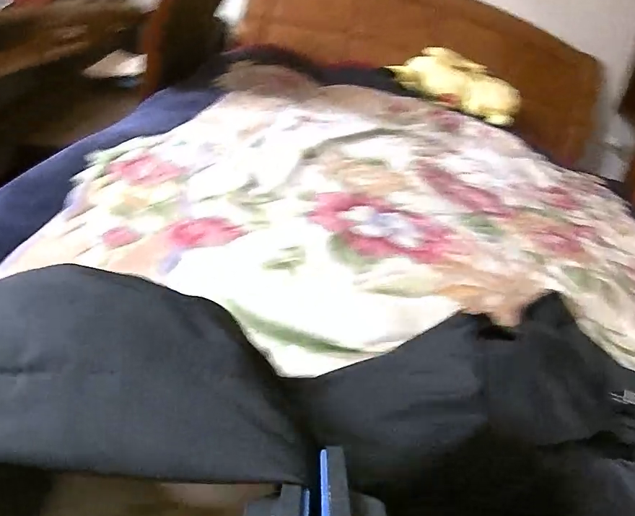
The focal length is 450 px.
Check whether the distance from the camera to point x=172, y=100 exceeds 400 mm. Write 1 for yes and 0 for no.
1
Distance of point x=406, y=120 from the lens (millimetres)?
1236 mm
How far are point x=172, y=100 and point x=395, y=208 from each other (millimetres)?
565 mm
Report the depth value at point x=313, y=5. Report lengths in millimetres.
1473 mm
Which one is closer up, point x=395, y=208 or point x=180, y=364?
point x=180, y=364
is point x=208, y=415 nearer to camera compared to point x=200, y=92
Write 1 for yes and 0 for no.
1
